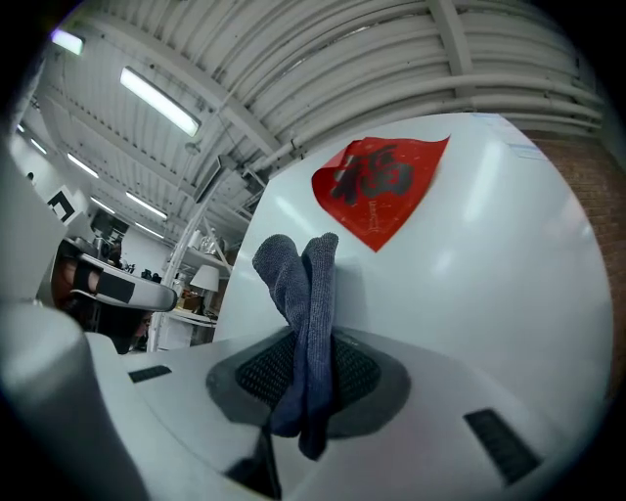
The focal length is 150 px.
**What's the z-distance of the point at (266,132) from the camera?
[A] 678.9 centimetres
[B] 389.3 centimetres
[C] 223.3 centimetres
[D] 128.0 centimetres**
D

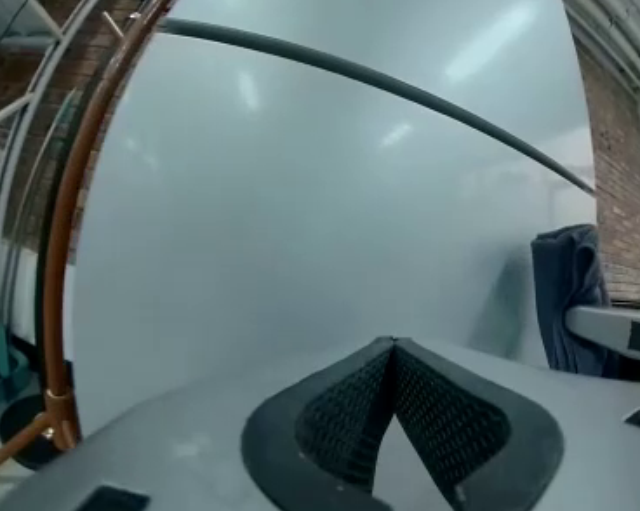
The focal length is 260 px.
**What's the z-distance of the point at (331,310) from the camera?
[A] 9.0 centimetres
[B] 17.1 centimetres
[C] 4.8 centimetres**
B

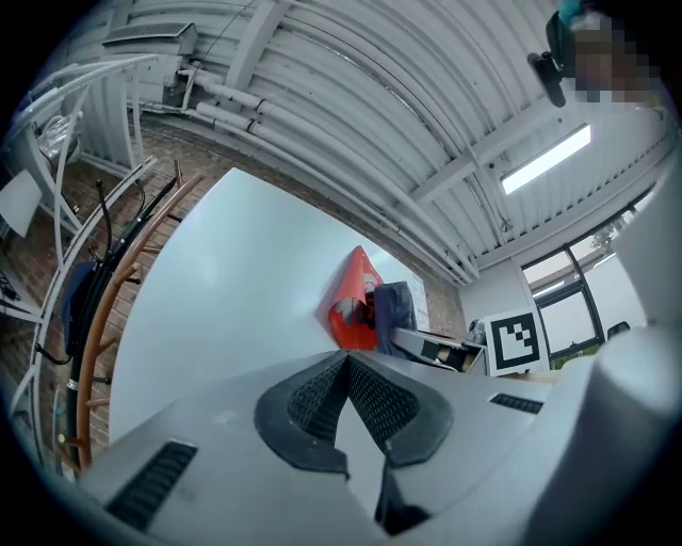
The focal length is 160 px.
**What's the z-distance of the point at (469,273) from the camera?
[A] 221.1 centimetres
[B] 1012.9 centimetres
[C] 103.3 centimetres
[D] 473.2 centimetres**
A

